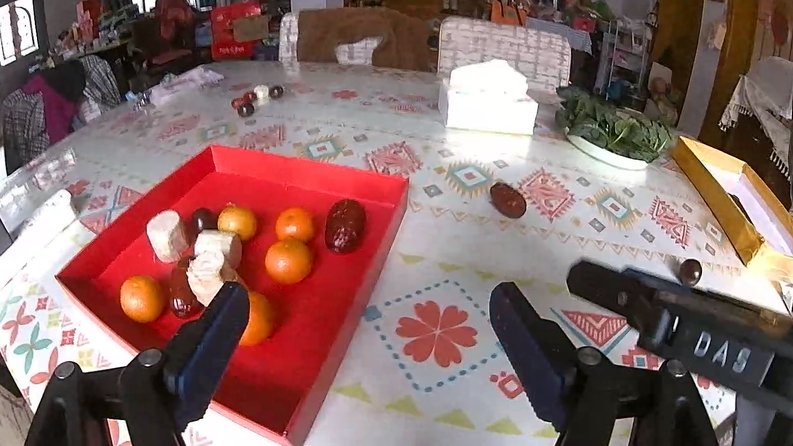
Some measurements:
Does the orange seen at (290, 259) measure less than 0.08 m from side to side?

Yes

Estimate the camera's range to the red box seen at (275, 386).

0.171 m

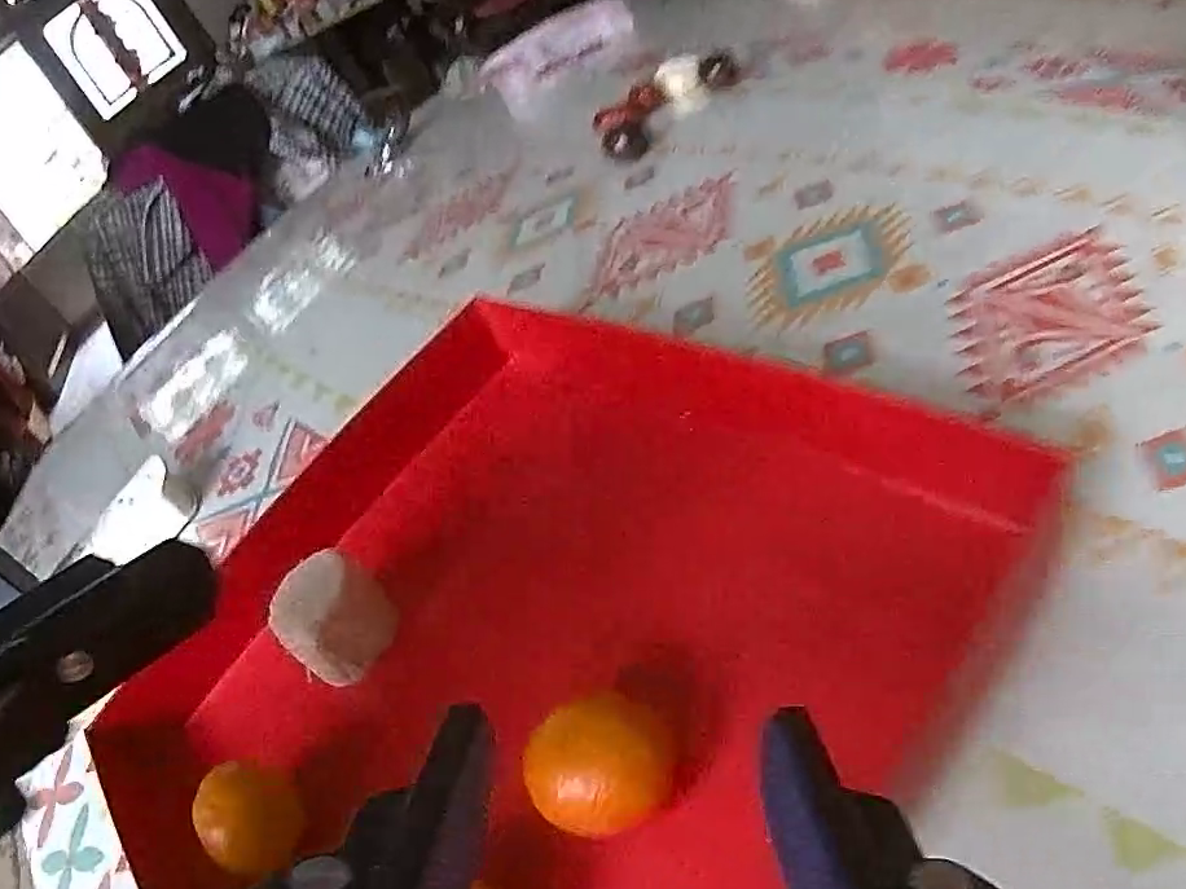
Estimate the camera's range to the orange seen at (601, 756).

0.164 m

